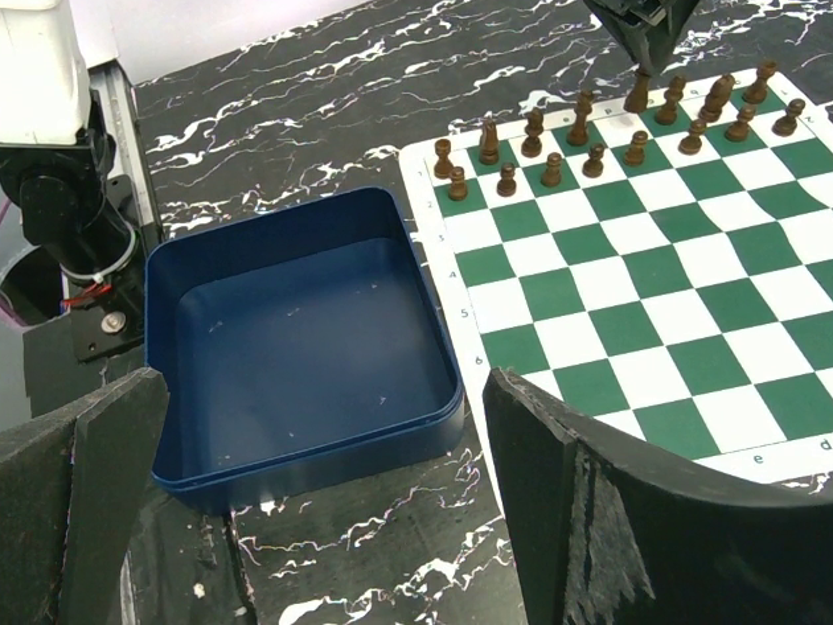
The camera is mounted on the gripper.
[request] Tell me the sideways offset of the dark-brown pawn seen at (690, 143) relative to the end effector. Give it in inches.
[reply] 11.0 inches to the right.
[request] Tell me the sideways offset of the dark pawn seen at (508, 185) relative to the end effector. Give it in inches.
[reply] 5.3 inches to the right.
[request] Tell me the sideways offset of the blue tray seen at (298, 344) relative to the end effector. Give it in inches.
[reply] 1.1 inches to the left.
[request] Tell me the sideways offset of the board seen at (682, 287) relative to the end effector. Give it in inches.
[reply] 9.3 inches to the right.
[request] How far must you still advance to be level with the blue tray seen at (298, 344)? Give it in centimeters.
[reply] 16.6 centimeters.
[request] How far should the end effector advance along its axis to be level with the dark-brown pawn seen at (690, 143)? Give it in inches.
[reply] 12.0 inches.
